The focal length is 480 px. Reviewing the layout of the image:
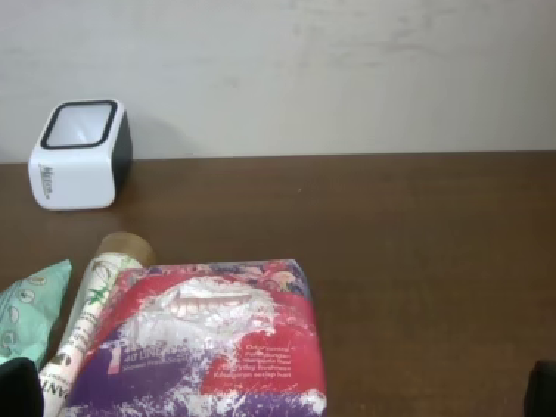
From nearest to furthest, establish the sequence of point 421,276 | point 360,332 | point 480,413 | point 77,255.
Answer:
1. point 480,413
2. point 360,332
3. point 421,276
4. point 77,255

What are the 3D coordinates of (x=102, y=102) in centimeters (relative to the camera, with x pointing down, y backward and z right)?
(-12.7, -57.2, -21.0)

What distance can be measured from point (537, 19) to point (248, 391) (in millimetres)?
536

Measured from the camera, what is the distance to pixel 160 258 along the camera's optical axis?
439 mm

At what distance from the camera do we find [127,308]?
28.8 centimetres

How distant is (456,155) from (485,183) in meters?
0.084

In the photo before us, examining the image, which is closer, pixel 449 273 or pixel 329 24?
pixel 449 273

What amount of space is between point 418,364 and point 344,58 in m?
0.384

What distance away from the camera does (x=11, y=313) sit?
0.308 m

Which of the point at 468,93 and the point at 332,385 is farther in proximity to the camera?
the point at 468,93

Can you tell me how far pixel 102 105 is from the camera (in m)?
0.567

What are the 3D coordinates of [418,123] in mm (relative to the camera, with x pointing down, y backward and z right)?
(-109, -610, 179)

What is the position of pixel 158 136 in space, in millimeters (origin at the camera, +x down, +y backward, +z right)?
(-96, -635, -158)

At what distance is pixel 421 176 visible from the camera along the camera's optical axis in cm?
56.6

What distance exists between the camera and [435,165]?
0.589m

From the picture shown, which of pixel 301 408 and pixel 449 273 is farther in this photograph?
pixel 449 273

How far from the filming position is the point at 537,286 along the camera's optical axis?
1.251 feet

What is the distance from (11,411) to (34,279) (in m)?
0.287

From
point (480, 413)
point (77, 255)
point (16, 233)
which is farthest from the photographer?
point (16, 233)

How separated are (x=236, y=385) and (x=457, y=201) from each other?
1.171 ft

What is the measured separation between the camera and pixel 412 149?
2.061ft

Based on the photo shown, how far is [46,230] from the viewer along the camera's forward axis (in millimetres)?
495

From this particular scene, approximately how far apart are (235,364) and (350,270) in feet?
0.612
